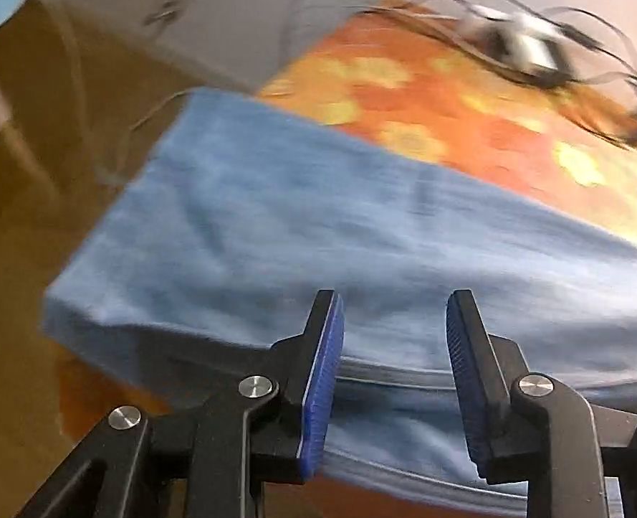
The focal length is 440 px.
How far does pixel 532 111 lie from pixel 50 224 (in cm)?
75.9

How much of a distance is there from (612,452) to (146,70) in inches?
41.96

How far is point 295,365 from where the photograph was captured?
9.0 cm

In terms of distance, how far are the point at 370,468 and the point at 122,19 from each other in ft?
3.626

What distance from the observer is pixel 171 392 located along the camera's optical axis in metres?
0.225

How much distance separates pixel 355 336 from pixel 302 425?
175 millimetres

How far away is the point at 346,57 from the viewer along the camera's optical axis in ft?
1.484

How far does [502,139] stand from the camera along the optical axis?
0.418 meters

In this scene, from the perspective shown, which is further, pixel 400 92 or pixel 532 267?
pixel 400 92

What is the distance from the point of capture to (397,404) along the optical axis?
8.97 inches

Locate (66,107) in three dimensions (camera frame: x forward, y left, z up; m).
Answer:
(0.798, 0.558, 0.293)

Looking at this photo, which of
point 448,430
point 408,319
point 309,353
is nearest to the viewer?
point 309,353

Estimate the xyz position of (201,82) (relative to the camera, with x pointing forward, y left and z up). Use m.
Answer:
(0.920, 0.277, 0.384)

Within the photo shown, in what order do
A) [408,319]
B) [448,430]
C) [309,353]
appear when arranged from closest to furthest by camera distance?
1. [309,353]
2. [448,430]
3. [408,319]

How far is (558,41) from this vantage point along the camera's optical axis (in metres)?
0.505

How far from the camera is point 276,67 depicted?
82.0cm

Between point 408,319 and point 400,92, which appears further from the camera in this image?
point 400,92

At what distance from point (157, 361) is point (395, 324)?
0.138 metres

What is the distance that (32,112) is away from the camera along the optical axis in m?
0.772

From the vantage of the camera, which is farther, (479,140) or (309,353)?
(479,140)

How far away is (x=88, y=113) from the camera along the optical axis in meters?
0.802

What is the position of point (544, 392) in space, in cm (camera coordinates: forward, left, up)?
(7.2, -4.0, -2.6)

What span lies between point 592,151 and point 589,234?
0.180 m
